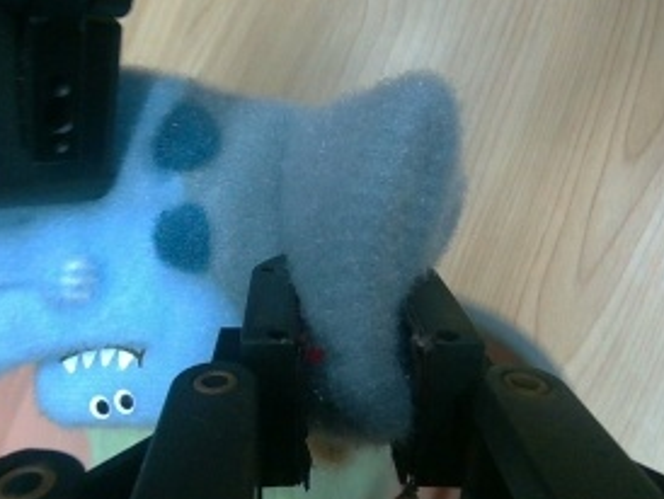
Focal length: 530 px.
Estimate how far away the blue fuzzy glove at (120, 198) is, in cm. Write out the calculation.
Actual span ≈ 6.9 cm
Endpoints: (88, 425), (139, 72)
Span in the image = √((139 - 88)² + (425 - 72)²) = 357 px
Depth = focal length · actual span / span in the image = 530 · 6.9 / 357 = 10.2 cm
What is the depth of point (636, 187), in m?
0.195
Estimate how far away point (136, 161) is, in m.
0.099
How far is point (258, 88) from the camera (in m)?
0.266
